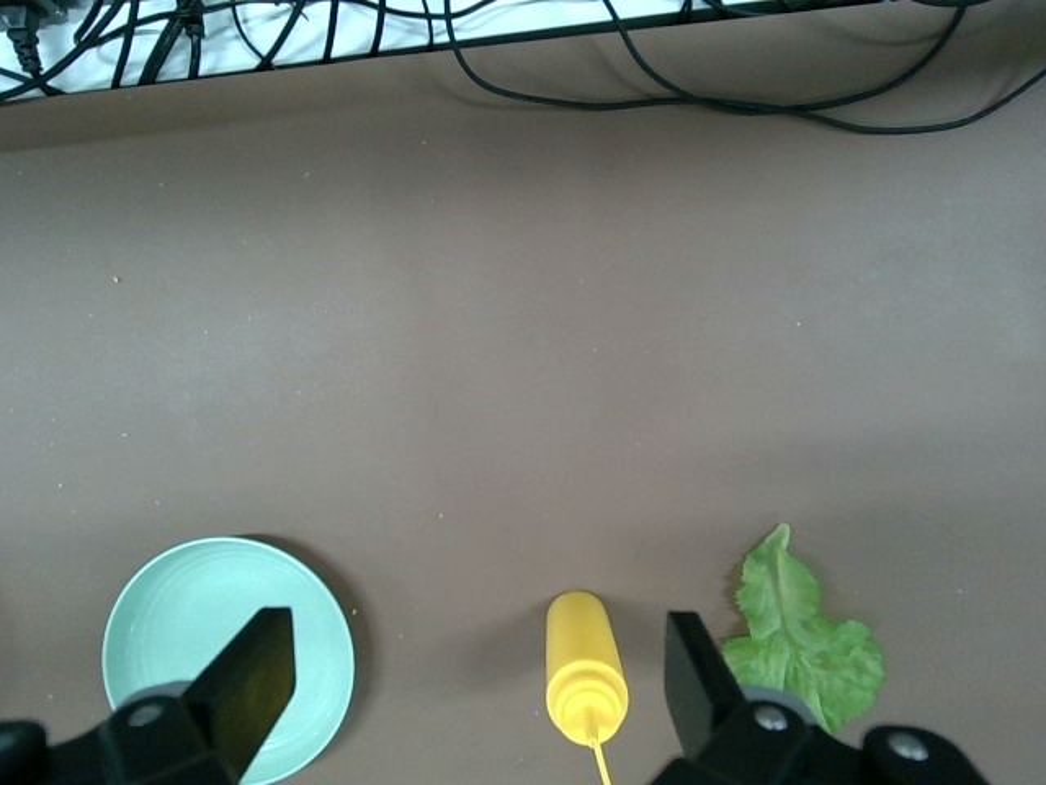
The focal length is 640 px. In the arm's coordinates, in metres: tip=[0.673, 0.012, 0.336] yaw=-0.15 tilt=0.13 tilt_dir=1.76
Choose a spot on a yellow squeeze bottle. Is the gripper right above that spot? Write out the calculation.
Yellow squeeze bottle: at (585, 695)
Spot straight below the gripper: (529, 474)
Gap right in the image: about 0.035 m
Gap up in the image: about -0.107 m
Image right, in the arm's axes = (cos(yaw), sin(yaw)) = (cos(-0.15), sin(-0.15)) = (0.989, -0.149)
Image up, in the arm's axes = (-sin(yaw), cos(yaw)) = (0.149, 0.989)
Move = gap right * image right + gap up * image up = 0.035 * (0.989, -0.149) + (-0.107) * (0.149, 0.989) = (0.019, -0.111) m
New position = tip + move = (0.673, 0.012) + (0.019, -0.111) = (0.692, -0.099) m
Distance to move = sqrt(0.019^2 + (-0.111)^2) = 0.113 m
Lined up (within 0.02 m)? 0.113 >= 0.02, so no
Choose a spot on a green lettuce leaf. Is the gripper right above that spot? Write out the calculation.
Green lettuce leaf: at (808, 654)
Spot straight below the gripper: (529, 474)
Gap right in the image: about 0.213 m
Gap up in the image: about -0.141 m
Image right, in the arm's axes = (cos(yaw), sin(yaw)) = (cos(-0.15), sin(-0.15)) = (0.989, -0.149)
Image up, in the arm's axes = (-sin(yaw), cos(yaw)) = (0.149, 0.989)
Move = gap right * image right + gap up * image up = 0.213 * (0.989, -0.149) + (-0.141) * (0.149, 0.989) = (0.190, -0.171) m
New position = tip + move = (0.673, 0.012) + (0.190, -0.171) = (0.863, -0.159) m
Distance to move = sqrt(0.190^2 + (-0.171)^2) = 0.256 m
Lined up (within 0.02 m)? 0.256 >= 0.02, so no
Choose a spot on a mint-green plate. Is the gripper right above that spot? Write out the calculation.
Mint-green plate: at (201, 589)
Spot straight below the gripper: (529, 474)
Gap right in the image: about -0.265 m
Gap up in the image: about -0.090 m
Image right, in the arm's axes = (cos(yaw), sin(yaw)) = (cos(-0.15), sin(-0.15)) = (0.989, -0.149)
Image up, in the arm's axes = (-sin(yaw), cos(yaw)) = (0.149, 0.989)
Move = gap right * image right + gap up * image up = -0.265 * (0.989, -0.149) + (-0.090) * (0.149, 0.989) = (-0.275, -0.050) m
New position = tip + move = (0.673, 0.012) + (-0.275, -0.050) = (0.398, -0.038) m
Distance to move = sqrt((-0.275)^2 + (-0.050)^2) = 0.280 m
Lined up (within 0.02 m)? 0.280 >= 0.02, so no
